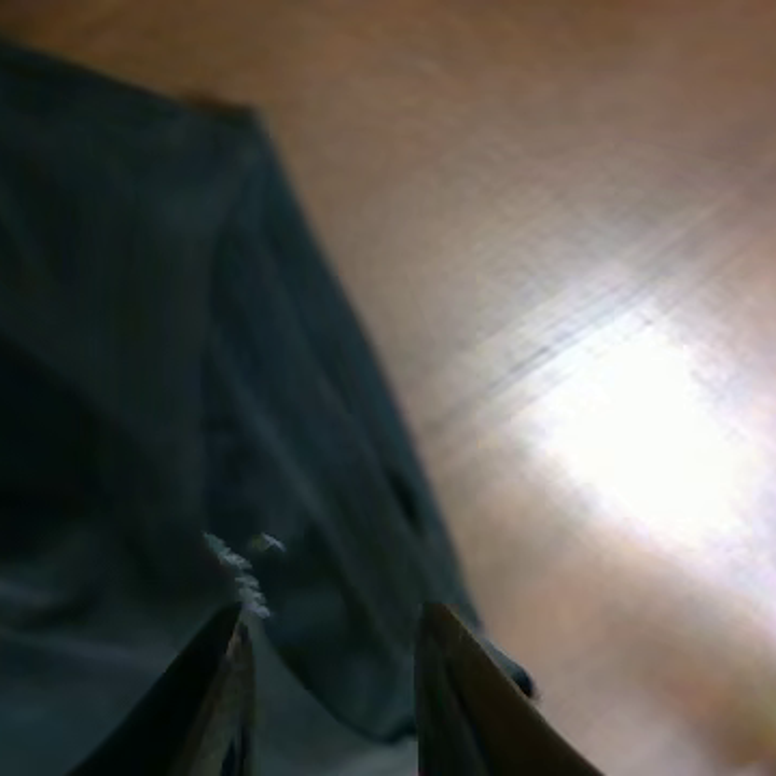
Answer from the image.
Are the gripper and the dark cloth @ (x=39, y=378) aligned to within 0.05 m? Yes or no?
No.
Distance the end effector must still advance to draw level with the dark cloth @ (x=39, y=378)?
Around 10.1 cm forward.
